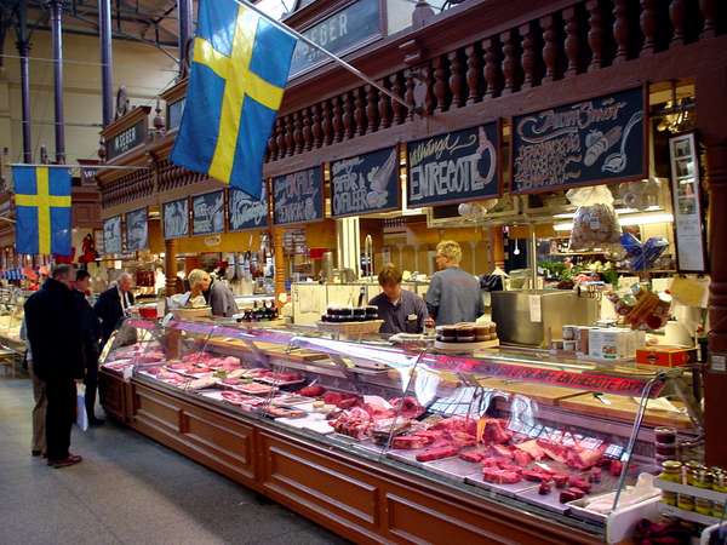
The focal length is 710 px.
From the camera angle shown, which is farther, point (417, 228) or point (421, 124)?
point (417, 228)

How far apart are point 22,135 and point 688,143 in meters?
25.7

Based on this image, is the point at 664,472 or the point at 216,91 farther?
the point at 216,91

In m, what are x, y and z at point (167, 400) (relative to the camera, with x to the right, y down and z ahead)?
(-1.87, 1.22, 6.75)

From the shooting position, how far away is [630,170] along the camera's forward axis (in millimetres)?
3656

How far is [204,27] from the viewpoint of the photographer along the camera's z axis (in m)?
5.17

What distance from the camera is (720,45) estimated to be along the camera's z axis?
3168mm

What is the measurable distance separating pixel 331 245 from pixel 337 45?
12.3 ft

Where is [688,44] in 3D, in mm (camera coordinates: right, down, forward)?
(1536, -1079, 3342)

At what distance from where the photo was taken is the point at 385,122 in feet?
18.5

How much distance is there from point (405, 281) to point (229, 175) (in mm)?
3863

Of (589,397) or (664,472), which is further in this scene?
(589,397)

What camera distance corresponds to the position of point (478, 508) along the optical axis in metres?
3.38

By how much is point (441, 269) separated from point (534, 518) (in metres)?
4.03

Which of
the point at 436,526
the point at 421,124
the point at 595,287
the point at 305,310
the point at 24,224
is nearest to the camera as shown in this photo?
the point at 436,526

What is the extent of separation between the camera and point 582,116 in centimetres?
395

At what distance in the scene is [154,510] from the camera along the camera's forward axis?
527 cm

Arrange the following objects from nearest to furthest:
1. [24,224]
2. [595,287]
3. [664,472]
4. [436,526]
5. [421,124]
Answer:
[664,472]
[436,526]
[421,124]
[595,287]
[24,224]

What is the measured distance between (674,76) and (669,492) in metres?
1.93

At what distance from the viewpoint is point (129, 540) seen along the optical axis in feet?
15.5

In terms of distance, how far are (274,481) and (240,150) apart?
7.93ft

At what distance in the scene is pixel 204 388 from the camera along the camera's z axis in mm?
6379

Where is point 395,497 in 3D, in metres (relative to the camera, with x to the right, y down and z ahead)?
(0.18, 1.23, 3.89)
